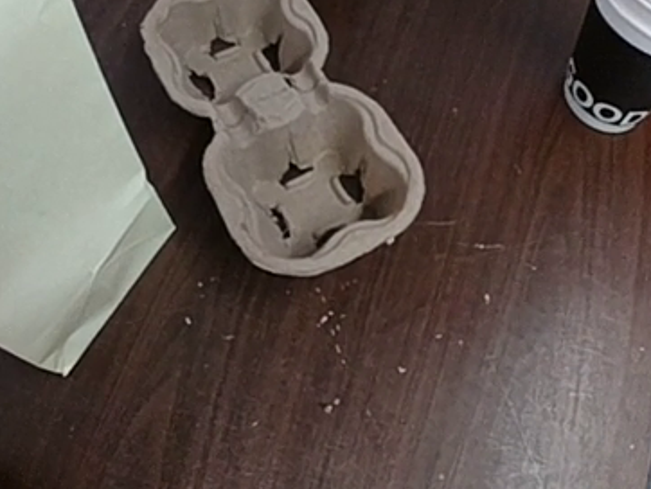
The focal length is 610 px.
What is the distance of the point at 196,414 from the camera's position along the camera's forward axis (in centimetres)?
31.0

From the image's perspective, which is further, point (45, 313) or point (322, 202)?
point (322, 202)

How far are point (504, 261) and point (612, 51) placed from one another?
0.14m

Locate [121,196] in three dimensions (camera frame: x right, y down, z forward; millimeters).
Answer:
(-98, -22, 280)

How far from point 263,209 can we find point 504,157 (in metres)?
0.15

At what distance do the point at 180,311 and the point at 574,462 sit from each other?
0.761 ft

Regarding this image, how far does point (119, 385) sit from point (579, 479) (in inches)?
10.05

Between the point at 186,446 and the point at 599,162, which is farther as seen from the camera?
the point at 599,162

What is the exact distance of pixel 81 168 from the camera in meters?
0.24

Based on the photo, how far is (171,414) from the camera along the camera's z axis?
31.0 centimetres

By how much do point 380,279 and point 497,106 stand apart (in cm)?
14.6

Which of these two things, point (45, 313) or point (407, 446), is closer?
point (45, 313)

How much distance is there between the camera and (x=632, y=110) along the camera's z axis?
346 millimetres

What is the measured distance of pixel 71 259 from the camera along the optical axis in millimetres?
266

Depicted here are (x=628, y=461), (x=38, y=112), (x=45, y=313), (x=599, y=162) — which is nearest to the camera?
(x=38, y=112)

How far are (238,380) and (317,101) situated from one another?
0.533 ft

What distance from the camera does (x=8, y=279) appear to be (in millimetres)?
230

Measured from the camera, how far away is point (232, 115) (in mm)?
339

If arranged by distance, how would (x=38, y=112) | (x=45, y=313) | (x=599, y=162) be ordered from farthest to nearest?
1. (x=599, y=162)
2. (x=45, y=313)
3. (x=38, y=112)

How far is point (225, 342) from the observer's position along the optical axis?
325mm

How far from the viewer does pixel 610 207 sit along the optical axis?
0.35 meters

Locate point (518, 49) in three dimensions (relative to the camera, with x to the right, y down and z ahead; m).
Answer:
(0.137, -0.140, 0.403)

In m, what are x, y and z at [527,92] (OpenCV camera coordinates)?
(0.137, -0.104, 0.387)
